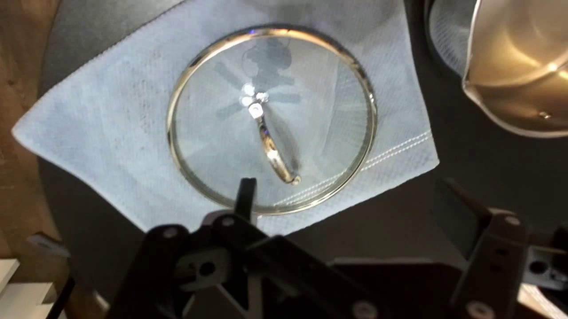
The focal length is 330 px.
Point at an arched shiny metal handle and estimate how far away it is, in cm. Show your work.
Position in the image: (290, 178)
Edge pixels: (249, 105), (293, 184)
Size in the image = √((293 − 249)² + (184 − 105)²) = 90 px
True size ≈ 9.9 cm
Distance = focal length × true size / size in the image = 330 × 9.9 / 90 = 36.3 cm
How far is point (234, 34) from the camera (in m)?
0.33
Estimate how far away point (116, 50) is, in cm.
33.1
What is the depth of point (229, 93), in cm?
36.8
